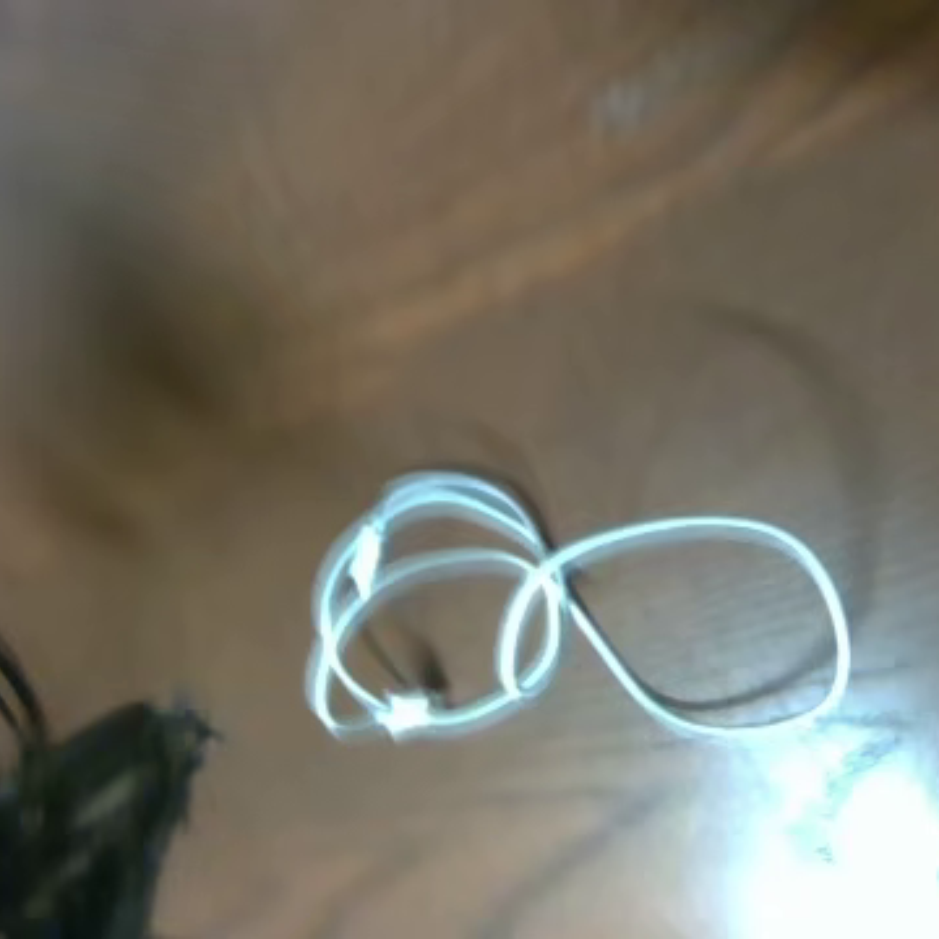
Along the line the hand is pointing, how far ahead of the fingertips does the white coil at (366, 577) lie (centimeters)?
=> 22.1 cm.
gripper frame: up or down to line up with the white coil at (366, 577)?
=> Down.
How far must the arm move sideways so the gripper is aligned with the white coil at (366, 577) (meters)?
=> 0.077 m to the left.
